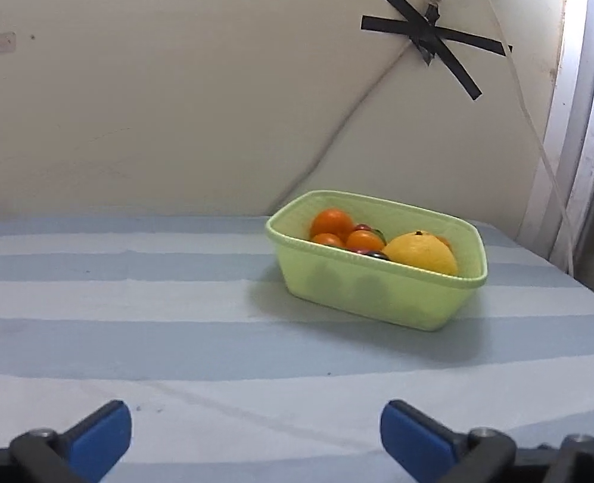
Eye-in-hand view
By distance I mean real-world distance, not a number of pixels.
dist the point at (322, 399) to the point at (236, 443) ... 61 millimeters.
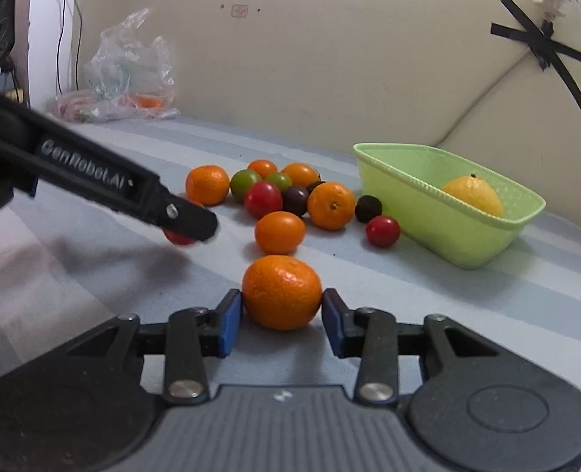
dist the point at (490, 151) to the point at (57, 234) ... 551 millimeters.
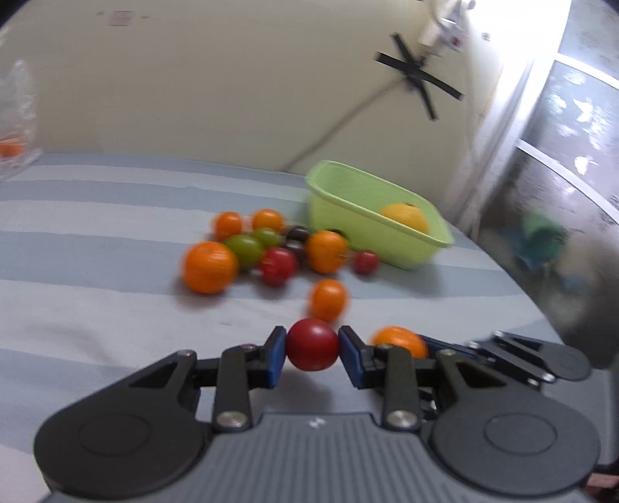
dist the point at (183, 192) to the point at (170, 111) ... 169 millimeters.
